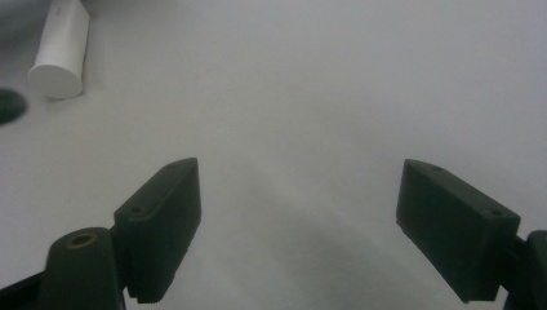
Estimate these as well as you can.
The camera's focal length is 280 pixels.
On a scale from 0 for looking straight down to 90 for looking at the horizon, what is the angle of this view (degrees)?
29
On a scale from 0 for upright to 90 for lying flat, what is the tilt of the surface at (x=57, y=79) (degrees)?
8
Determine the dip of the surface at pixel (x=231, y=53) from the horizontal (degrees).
0
